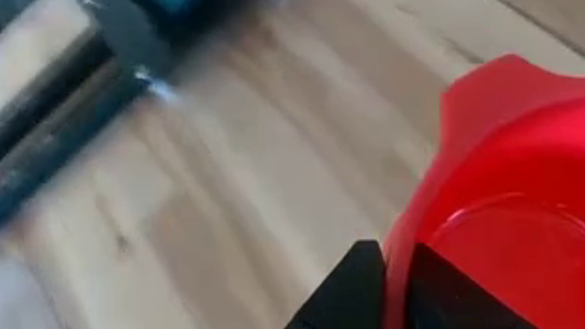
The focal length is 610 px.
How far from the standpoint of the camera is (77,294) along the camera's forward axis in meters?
0.393

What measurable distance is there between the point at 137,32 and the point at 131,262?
15.7 centimetres

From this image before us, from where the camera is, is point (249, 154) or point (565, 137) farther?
point (249, 154)

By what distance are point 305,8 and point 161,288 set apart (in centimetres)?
20.3

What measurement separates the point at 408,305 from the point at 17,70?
0.517 m

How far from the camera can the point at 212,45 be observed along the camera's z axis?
17.11 inches

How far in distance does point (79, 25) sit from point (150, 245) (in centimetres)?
22.9

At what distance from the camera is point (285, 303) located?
324 mm

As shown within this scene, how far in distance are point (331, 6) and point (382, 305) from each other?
34.1cm

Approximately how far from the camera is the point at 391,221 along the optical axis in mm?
316

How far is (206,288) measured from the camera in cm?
35.1

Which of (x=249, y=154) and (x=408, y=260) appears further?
(x=249, y=154)

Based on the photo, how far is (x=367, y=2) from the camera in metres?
0.386

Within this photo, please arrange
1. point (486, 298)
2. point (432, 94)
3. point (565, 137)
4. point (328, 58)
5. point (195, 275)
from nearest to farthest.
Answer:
point (486, 298) → point (565, 137) → point (432, 94) → point (195, 275) → point (328, 58)

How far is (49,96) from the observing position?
0.466 m

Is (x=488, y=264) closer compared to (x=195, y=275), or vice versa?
(x=488, y=264)

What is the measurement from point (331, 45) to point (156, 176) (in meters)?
0.143

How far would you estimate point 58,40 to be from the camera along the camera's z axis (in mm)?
520

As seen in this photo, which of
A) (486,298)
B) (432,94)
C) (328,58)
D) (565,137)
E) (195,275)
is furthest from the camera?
(328,58)

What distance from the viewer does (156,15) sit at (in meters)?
0.419

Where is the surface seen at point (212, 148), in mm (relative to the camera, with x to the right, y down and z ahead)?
(-51, -10, 394)

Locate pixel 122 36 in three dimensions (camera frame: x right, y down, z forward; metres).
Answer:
(-0.119, -0.090, 0.435)

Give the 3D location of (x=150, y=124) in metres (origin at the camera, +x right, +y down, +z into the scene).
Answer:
(-0.098, -0.028, 0.429)
